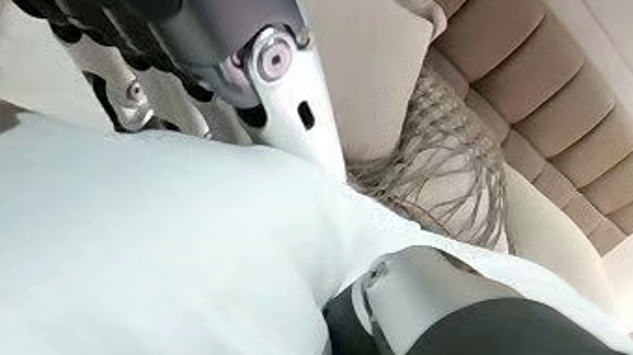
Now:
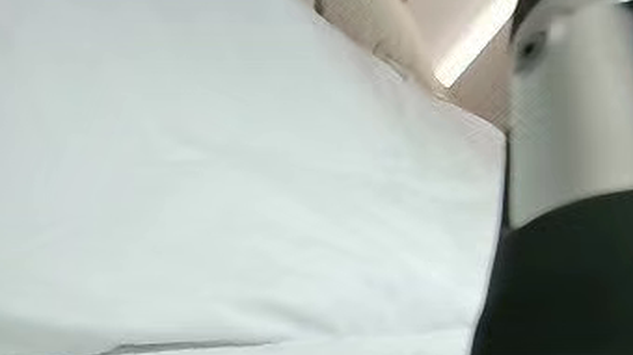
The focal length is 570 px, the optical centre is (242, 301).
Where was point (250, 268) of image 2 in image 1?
out of view
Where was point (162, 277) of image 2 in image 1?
out of view
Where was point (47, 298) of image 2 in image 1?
out of view
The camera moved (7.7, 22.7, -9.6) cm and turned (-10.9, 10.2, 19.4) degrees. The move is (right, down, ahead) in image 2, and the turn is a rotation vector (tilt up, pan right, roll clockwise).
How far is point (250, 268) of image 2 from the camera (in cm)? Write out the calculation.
Same point in image 1: out of view, so can't triangulate
Depth by eye ≈ 33.8 cm
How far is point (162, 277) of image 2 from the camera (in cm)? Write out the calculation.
Same point in image 1: out of view, so can't triangulate
Depth by eye ≈ 30.0 cm
